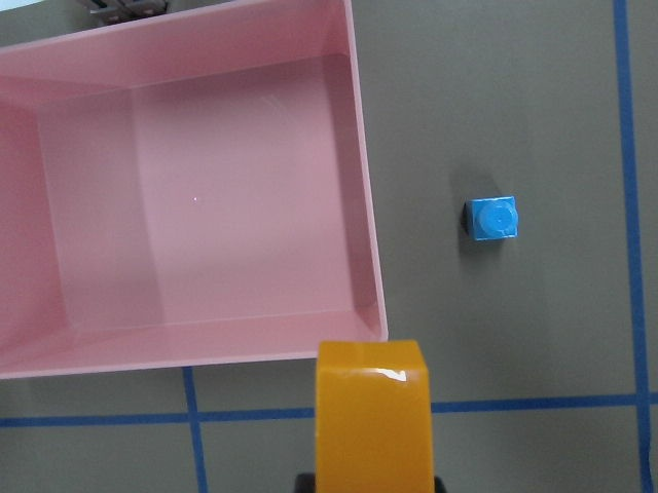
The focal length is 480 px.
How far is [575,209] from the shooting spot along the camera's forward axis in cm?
38.7

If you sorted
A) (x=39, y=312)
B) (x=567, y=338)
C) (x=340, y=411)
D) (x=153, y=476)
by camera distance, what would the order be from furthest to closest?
(x=153, y=476), (x=39, y=312), (x=567, y=338), (x=340, y=411)

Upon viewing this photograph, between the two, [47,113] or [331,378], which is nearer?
[331,378]

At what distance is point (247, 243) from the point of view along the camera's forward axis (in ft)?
1.40

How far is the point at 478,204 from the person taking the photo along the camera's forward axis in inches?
14.25

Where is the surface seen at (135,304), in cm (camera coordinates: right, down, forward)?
(-18.4, 5.6, 44.8)

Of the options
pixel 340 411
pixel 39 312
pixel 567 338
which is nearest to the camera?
pixel 340 411

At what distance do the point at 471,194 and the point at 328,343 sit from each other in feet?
0.93

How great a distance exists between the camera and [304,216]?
41.8 cm

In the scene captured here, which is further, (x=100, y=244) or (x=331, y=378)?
(x=100, y=244)

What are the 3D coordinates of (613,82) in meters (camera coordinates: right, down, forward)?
(0.224, -0.129, 0.376)

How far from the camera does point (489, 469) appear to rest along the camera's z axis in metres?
0.41

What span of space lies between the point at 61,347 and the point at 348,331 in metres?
0.26

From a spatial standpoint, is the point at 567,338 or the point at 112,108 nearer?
the point at 567,338

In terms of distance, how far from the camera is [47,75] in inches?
15.22

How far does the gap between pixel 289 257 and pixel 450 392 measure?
0.18 m

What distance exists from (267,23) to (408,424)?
302 millimetres

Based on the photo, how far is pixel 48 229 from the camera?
1.475 ft

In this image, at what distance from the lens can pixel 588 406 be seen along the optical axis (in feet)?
1.30

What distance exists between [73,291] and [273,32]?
30.6cm

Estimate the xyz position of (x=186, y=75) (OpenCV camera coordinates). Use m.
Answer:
(-0.127, -0.150, 0.419)

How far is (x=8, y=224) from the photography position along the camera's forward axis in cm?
40.8

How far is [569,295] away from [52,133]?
48.4 centimetres
